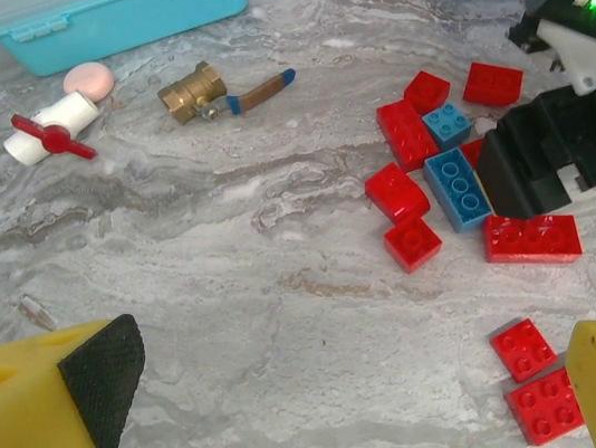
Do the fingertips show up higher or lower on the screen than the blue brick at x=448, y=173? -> lower
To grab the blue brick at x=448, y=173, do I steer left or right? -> right
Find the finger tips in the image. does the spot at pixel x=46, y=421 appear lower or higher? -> lower
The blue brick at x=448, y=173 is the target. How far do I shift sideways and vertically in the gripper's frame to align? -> 0.082 meters right; 0.080 meters down
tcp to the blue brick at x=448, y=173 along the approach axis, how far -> 0.263 meters
